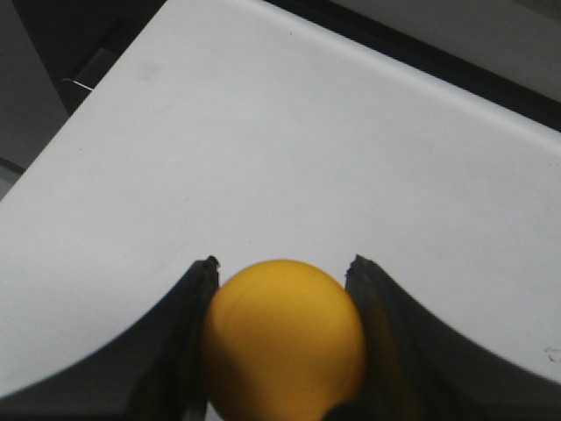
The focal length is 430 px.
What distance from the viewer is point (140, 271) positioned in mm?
171

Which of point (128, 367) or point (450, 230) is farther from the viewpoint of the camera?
point (450, 230)

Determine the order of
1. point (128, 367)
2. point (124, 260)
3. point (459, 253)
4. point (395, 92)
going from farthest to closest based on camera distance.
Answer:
1. point (395, 92)
2. point (459, 253)
3. point (124, 260)
4. point (128, 367)

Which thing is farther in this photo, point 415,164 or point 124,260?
point 415,164

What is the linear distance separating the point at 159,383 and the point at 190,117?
15.0cm

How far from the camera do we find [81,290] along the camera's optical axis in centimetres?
16.5

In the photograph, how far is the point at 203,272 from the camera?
0.110 m

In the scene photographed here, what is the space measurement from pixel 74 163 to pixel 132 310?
0.069 metres

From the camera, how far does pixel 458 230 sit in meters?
0.199

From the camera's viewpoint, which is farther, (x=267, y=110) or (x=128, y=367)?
(x=267, y=110)

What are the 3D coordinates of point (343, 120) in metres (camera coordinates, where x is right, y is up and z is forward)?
(0.031, 0.035, 0.215)

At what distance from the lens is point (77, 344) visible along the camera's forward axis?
0.516ft

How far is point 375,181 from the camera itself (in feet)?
0.668

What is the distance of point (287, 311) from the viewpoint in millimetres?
98

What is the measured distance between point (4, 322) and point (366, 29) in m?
0.217

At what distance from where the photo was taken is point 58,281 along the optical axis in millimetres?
165

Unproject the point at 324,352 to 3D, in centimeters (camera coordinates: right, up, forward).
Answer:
(1.0, -3.6, 9.6)

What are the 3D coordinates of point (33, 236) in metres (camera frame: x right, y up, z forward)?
(-0.097, -0.018, 0.170)

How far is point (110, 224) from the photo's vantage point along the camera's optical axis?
0.580 ft

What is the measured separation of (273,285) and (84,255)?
0.337 feet

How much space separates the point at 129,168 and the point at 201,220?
3.9 centimetres

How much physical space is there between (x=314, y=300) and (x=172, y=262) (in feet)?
0.297

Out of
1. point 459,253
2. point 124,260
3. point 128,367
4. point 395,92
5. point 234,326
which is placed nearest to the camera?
point 128,367
